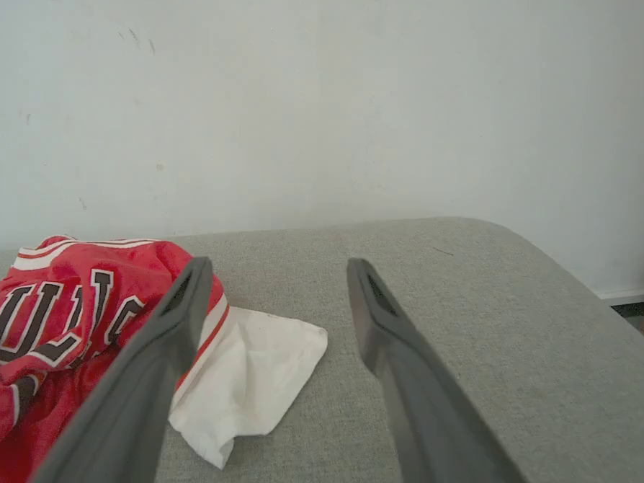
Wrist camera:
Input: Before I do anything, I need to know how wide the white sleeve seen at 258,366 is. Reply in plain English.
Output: That'd be about 2.4 inches.
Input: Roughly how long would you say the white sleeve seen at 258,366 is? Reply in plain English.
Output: 4.3 inches or so.
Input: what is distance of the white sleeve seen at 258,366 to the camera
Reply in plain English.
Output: Roughly 9.4 inches.
